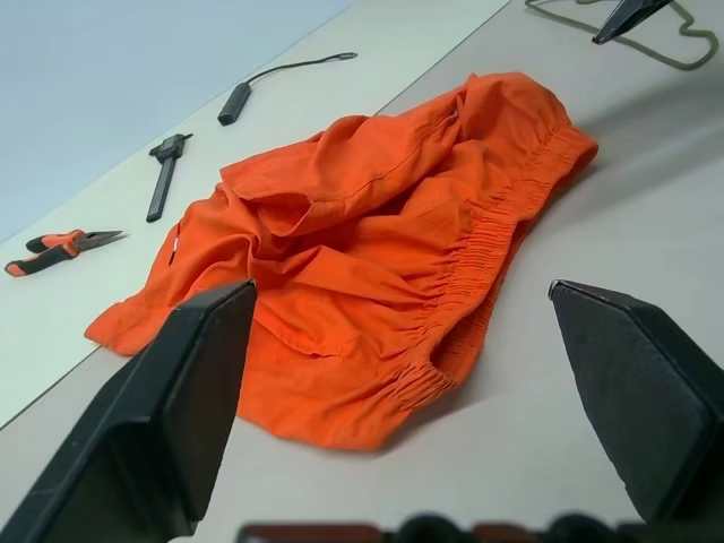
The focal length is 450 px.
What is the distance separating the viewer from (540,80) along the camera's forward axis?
412mm

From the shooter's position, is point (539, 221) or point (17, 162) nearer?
point (539, 221)

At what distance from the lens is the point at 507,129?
336mm

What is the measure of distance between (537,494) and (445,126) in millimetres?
263

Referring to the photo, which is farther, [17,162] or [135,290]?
[17,162]

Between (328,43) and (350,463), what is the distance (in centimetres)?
68.7

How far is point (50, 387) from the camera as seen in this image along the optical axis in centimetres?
33.8

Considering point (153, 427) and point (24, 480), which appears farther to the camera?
point (24, 480)

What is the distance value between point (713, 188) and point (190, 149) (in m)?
0.566

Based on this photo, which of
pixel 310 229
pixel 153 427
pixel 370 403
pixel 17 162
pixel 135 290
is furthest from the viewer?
pixel 17 162

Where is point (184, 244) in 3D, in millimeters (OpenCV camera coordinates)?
(-129, -20, 331)

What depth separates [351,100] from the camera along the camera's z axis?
0.528 m

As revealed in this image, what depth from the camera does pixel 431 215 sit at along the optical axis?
28.2cm

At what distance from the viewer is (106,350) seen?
346mm

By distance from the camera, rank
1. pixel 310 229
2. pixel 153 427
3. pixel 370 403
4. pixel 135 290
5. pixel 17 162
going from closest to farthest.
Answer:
pixel 153 427 < pixel 370 403 < pixel 310 229 < pixel 135 290 < pixel 17 162

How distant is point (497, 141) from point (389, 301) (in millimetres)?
167

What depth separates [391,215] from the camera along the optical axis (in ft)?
0.962

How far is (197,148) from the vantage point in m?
0.593

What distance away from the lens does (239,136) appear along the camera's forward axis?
22.44 inches

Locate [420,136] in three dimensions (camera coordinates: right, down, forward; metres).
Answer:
(0.046, -0.101, 0.333)

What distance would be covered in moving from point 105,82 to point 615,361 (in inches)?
28.29

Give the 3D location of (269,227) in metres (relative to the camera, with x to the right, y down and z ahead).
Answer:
(-0.058, -0.028, 0.289)

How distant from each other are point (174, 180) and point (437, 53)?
1.162ft
